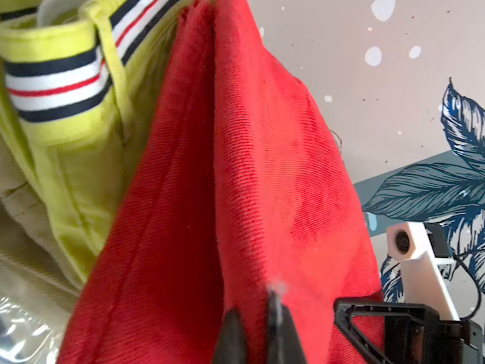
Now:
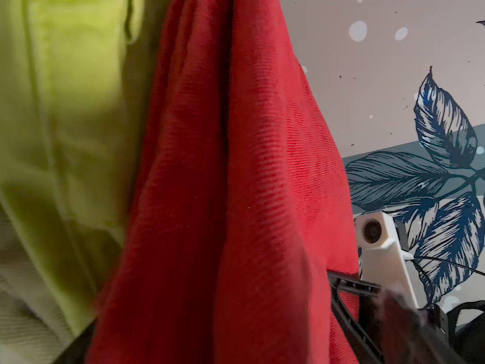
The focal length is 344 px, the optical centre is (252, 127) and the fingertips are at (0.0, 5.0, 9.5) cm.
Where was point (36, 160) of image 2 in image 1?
[72, 222]
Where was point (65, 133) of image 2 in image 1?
[83, 207]
